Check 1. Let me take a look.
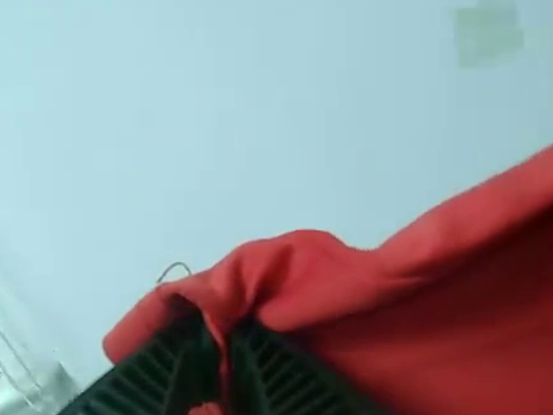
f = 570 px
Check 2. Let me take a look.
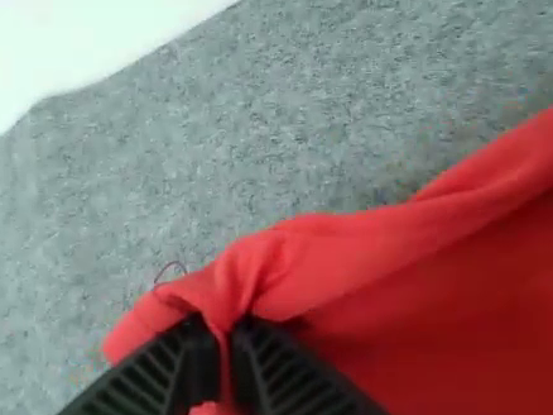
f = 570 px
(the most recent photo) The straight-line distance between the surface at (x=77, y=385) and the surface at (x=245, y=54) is 20 centimetres.
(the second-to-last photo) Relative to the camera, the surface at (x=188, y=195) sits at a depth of 55 centimetres.
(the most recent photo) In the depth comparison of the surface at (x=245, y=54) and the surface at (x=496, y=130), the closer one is the surface at (x=496, y=130).
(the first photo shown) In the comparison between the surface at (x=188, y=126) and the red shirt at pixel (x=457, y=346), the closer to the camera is the red shirt at pixel (x=457, y=346).
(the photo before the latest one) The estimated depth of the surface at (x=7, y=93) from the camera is 54 centimetres.
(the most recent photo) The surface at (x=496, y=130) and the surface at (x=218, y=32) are 16 centimetres apart.
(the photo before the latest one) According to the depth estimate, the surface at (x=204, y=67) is 54 centimetres from the camera.
